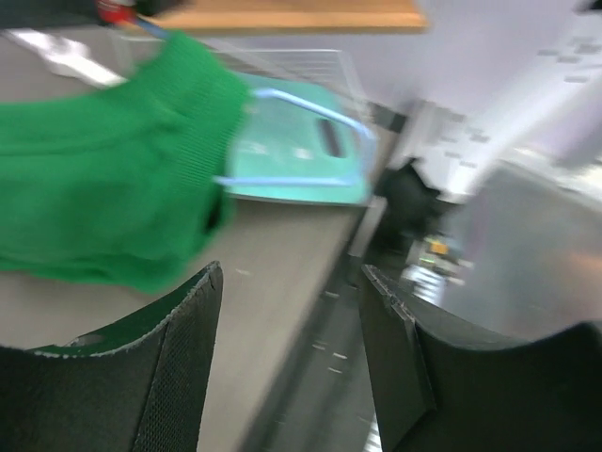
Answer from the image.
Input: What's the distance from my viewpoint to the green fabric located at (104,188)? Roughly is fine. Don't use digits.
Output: one hundred seventy-nine millimetres
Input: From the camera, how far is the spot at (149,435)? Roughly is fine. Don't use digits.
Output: seventy-four millimetres
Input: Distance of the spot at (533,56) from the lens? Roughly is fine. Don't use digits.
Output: five hundred sixty-four millimetres
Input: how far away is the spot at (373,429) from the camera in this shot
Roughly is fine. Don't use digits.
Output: four hundred fourteen millimetres
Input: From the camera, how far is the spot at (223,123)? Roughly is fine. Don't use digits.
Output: one hundred seventy-five millimetres
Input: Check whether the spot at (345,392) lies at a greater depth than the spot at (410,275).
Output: no
